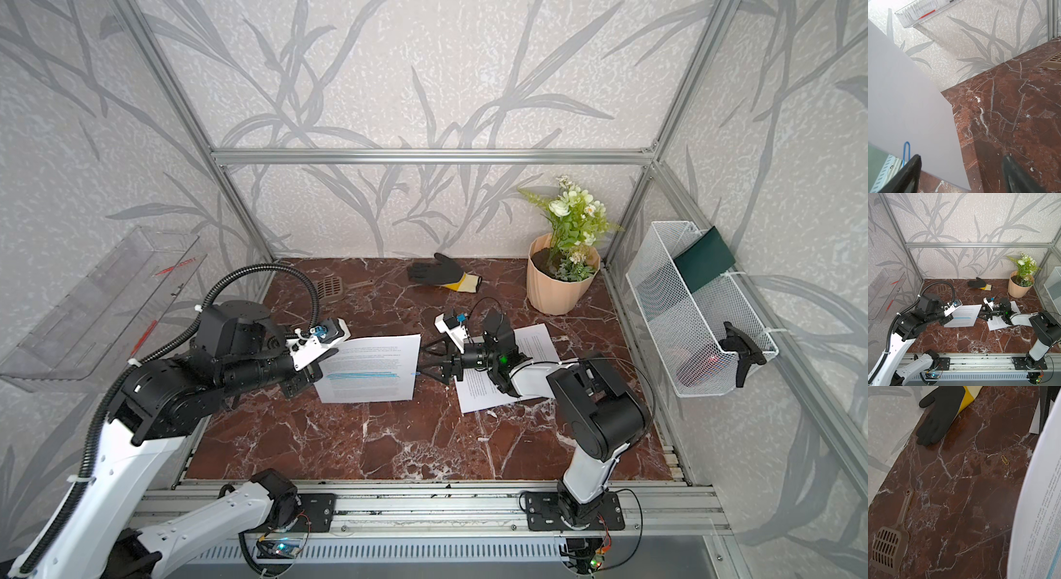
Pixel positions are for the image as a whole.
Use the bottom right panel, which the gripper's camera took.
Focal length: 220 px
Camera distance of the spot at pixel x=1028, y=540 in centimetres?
The camera is 8.9 centimetres from the spot at pixel x=1028, y=540.
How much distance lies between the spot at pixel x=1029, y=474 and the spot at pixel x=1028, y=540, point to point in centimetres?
Around 2.7 centimetres, point to point.
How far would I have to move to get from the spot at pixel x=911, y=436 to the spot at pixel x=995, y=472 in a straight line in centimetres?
Looks like 30.8 centimetres.
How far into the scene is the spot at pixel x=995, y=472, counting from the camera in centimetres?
It's about 50.1 centimetres away.
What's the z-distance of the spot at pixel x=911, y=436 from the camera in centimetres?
Estimated at 69.3 centimetres.
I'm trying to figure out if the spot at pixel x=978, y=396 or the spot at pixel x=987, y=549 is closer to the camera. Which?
The closer one is the spot at pixel x=987, y=549.
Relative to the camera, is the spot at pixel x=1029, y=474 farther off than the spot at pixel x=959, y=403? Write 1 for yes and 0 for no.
0
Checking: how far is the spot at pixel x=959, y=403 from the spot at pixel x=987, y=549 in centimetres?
They're about 34.8 centimetres apart.
